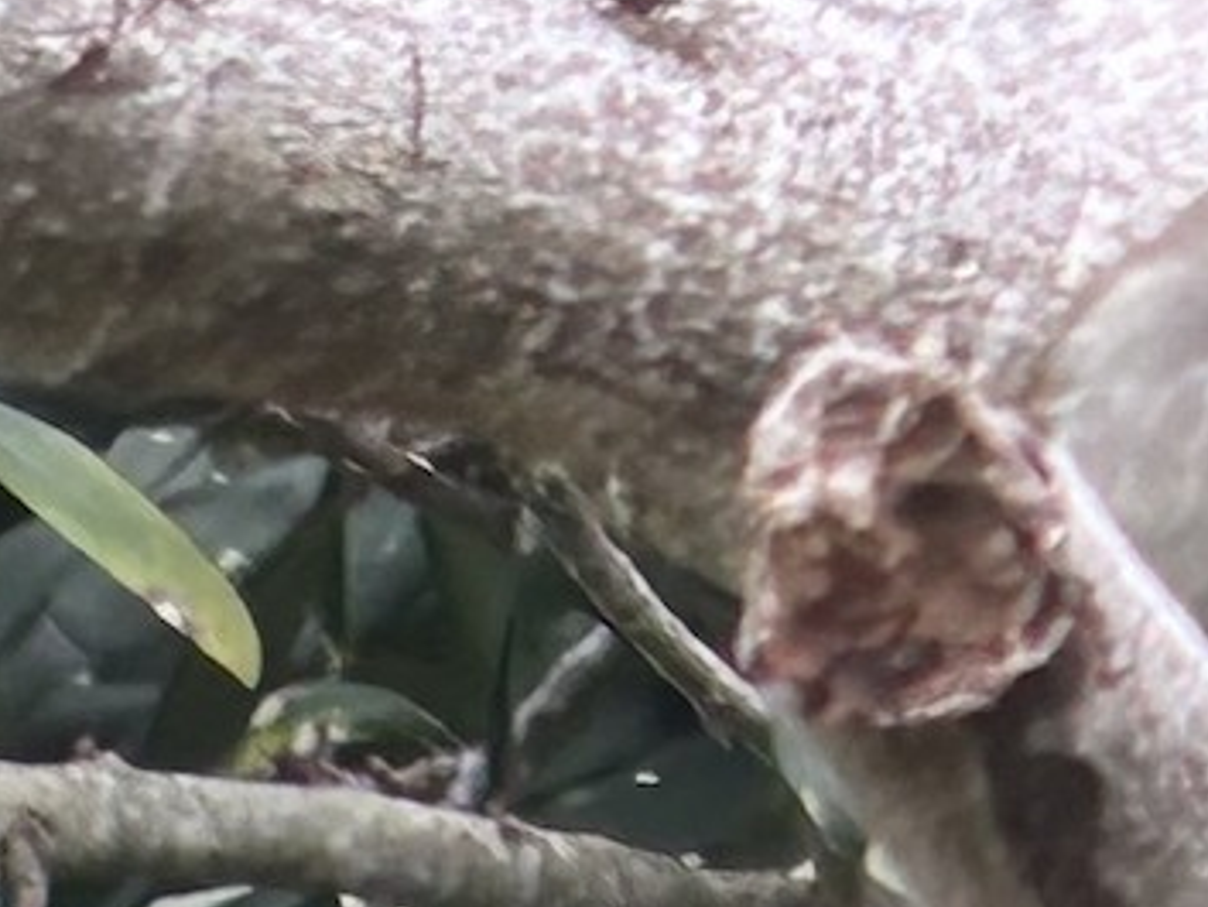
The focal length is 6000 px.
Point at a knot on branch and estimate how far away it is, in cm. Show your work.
Position in the image: (898, 542)
Endpoints: (857, 343), (932, 720)
Apparent size = √((932 − 857)² + (720 − 343)²) = 384 px
Physical size ≈ 6.7 cm
Distance = focal length × physical size ÷ apparent size = 6000 × 6.7 ÷ 384 = 104.7 cm
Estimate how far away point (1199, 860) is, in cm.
108.6
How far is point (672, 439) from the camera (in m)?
1.358
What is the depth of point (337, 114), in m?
1.316
